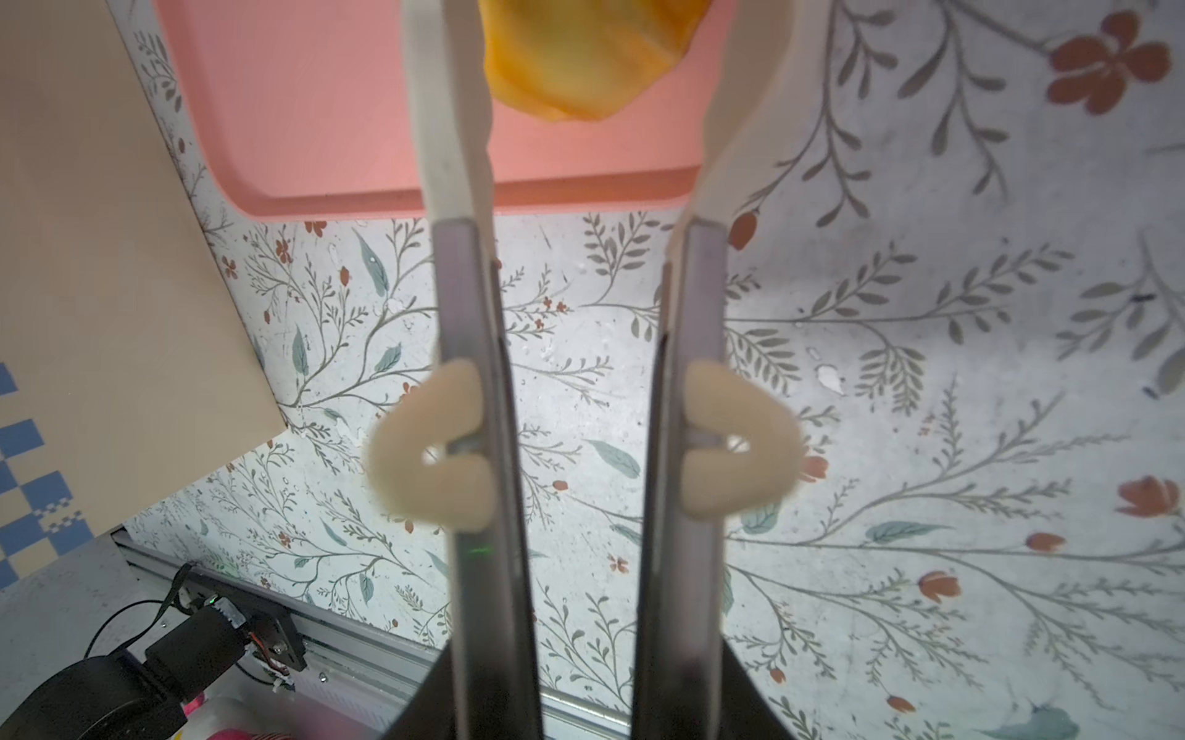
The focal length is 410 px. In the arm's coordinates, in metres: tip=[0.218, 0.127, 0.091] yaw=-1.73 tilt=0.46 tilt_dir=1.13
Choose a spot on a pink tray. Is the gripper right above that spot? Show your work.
Pink tray: at (290, 73)
Spot straight below the gripper: (672, 429)
Offset right in the image ≈ -0.172 m
Offset up in the image ≈ 0.128 m
Image right, in the arm's axes = (cos(yaw), sin(yaw)) = (cos(-1.73), sin(-1.73)) = (-0.159, -0.987)
Image up, in the arm's axes = (-sin(yaw), cos(yaw)) = (0.987, -0.159)
Move = offset right × image right + offset up × image up = -0.172 × (-0.159, -0.987) + 0.128 × (0.987, -0.159) = (0.154, 0.149) m
Goal = tip + move = (0.218, 0.127) + (0.154, 0.149) = (0.372, 0.276) m
Length of the move = √(0.154² + 0.149²) = 0.214 m
Lined up (within 0.02 m)? 0.214 ≥ 0.02, so no
